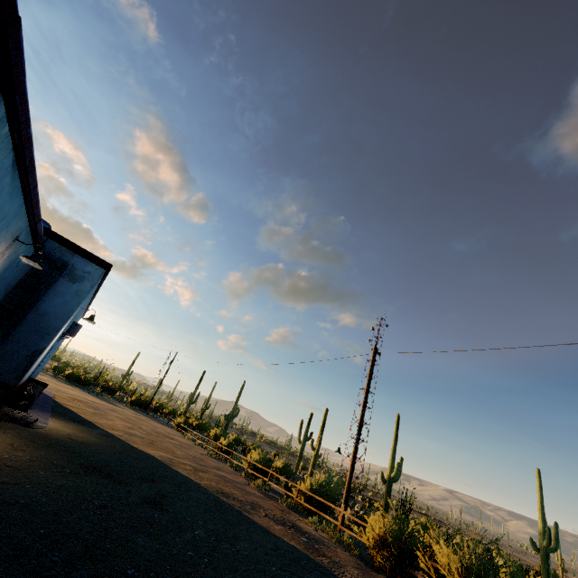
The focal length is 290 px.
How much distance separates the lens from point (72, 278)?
30.3 feet

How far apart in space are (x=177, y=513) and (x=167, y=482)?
2311mm

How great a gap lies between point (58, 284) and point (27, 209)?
4.03 metres

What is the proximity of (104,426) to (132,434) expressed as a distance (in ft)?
4.31

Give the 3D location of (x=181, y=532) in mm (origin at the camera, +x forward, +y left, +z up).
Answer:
(4969, 1840, -4185)

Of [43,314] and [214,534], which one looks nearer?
[214,534]

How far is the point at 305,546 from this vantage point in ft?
24.1

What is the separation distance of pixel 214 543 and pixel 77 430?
7.92m

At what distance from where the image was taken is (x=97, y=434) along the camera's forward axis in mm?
10727

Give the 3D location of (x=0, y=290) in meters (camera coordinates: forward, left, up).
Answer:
(7.55, 7.54, -0.04)

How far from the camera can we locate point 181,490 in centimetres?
755

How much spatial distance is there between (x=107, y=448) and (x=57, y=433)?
4.81 ft

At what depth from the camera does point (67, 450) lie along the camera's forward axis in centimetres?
707

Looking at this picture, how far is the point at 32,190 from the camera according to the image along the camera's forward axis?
5.24m

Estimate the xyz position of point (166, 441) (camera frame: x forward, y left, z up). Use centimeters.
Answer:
(1722, 729, -907)

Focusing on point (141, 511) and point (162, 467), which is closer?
point (141, 511)

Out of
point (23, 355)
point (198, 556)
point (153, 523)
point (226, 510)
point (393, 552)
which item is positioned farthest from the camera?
point (393, 552)

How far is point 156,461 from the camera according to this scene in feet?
32.1

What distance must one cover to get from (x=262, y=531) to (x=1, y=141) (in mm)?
8970

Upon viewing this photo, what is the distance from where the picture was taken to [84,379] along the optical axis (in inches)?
1427

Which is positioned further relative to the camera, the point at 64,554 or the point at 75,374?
the point at 75,374

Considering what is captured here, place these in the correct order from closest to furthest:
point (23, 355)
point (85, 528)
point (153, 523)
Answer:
point (85, 528)
point (153, 523)
point (23, 355)

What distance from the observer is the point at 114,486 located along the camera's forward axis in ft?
19.0
